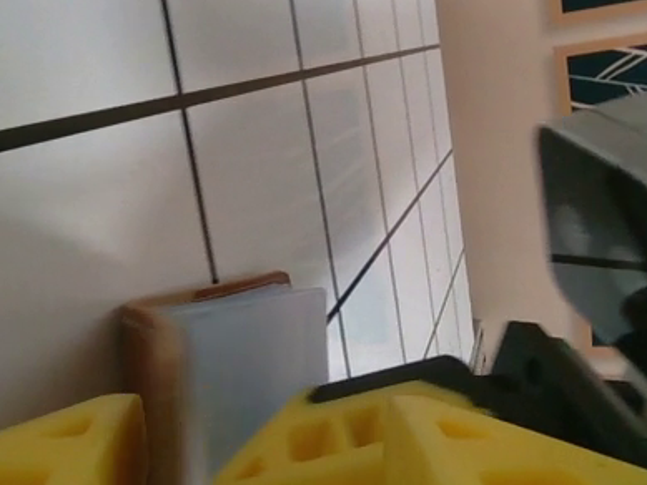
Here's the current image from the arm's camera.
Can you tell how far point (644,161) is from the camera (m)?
0.109

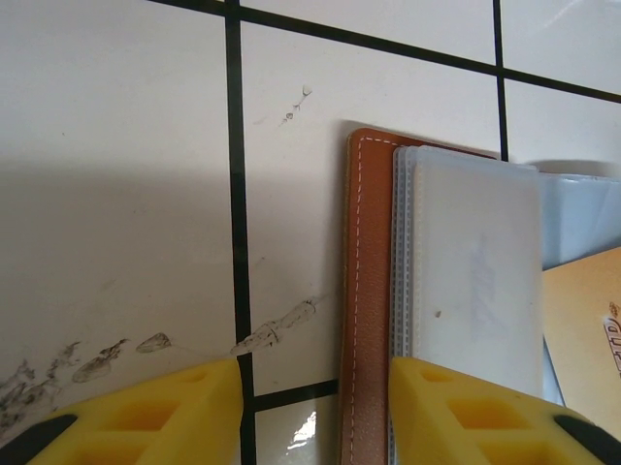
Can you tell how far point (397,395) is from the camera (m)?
0.085

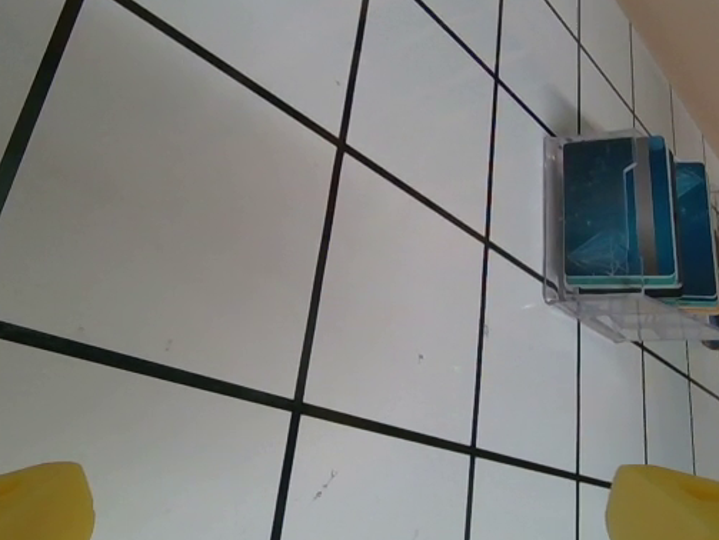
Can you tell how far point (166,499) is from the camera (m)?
0.146

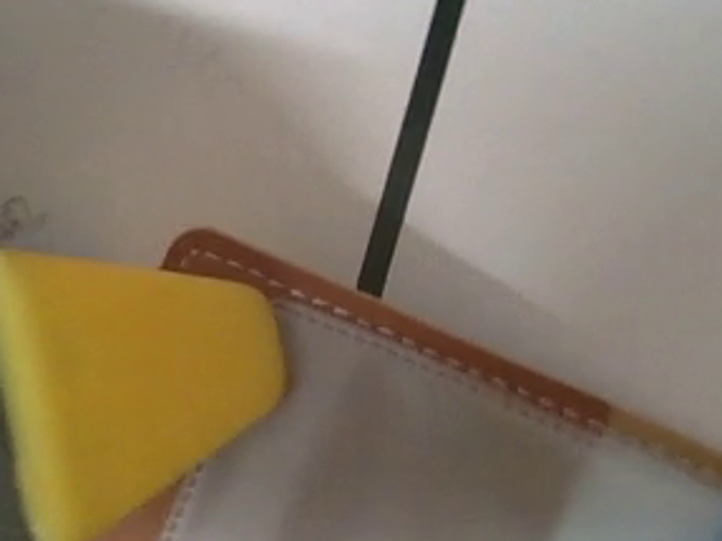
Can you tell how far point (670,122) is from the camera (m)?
0.128

